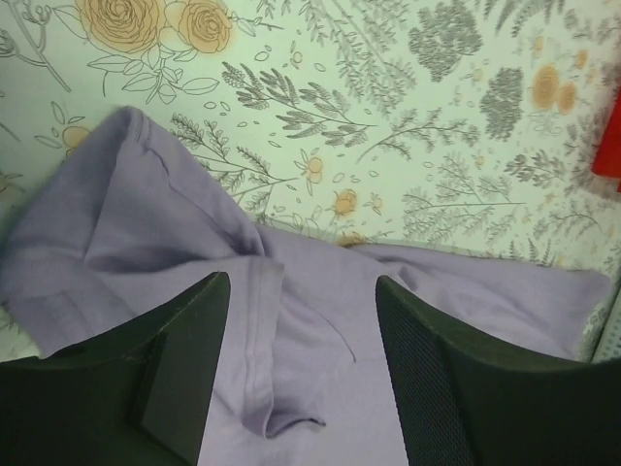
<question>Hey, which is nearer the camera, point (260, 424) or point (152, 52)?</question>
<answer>Point (152, 52)</answer>
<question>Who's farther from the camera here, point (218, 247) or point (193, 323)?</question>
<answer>Point (218, 247)</answer>
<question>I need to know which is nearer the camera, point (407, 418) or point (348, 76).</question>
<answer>Point (407, 418)</answer>
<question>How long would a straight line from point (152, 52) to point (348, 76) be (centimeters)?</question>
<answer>12.2 centimeters</answer>
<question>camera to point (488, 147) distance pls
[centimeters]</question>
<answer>33.5 centimeters</answer>
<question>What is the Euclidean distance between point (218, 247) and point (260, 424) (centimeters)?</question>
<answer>13.3 centimeters</answer>
